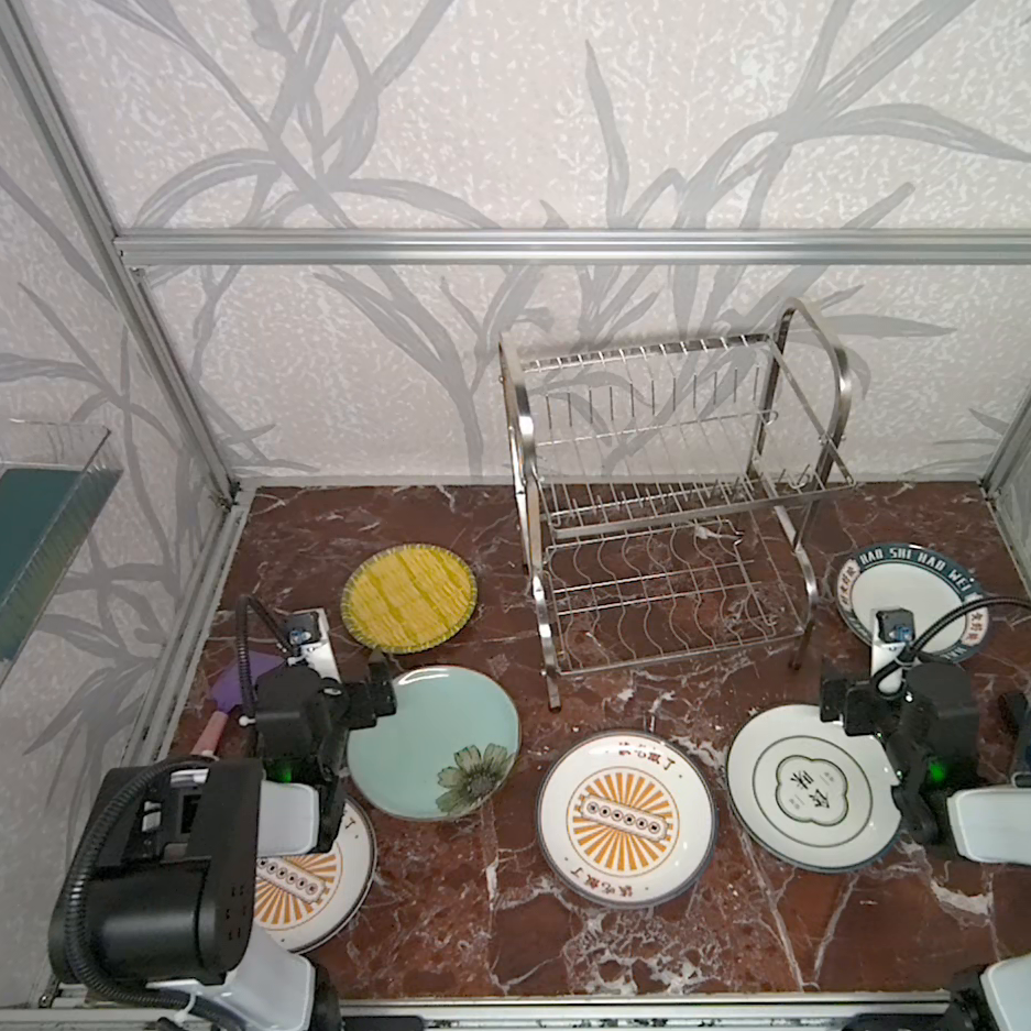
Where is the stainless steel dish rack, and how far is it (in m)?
(665, 516), 0.759 m
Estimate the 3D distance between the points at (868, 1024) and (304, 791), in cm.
56.7
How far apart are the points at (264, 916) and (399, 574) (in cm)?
45.3
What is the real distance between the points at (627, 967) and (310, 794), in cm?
36.8
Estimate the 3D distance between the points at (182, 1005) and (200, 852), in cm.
10.7
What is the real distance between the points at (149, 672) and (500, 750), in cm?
50.4
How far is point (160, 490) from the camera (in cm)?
111.4
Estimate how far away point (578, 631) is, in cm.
107.2
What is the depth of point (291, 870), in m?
0.861
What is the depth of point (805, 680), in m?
1.024
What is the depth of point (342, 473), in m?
1.280
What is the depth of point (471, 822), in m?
0.904
